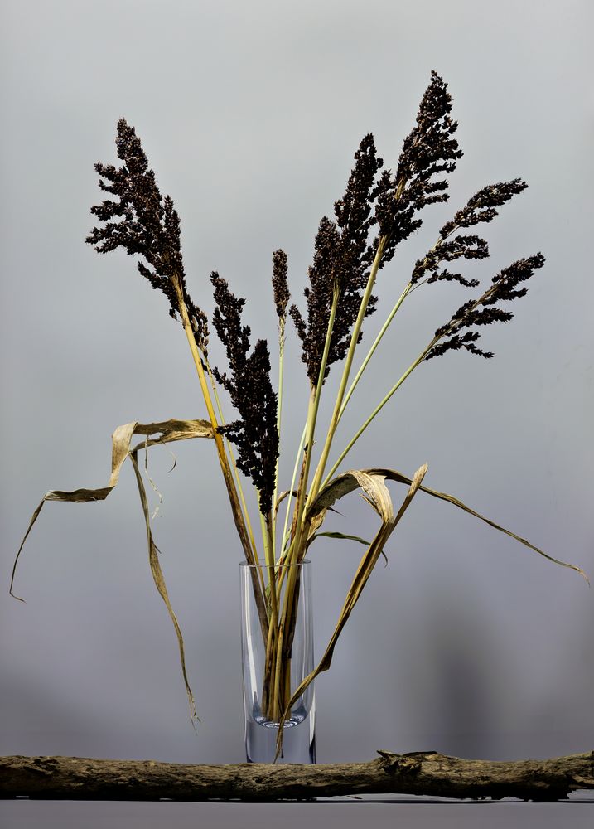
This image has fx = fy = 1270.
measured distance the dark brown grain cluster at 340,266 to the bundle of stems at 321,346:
9 cm
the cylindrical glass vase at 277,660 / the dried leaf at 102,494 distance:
24 cm
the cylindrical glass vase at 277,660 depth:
125 cm
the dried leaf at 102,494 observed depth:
118 cm
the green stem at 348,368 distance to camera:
126 cm
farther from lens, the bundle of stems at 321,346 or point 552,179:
point 552,179
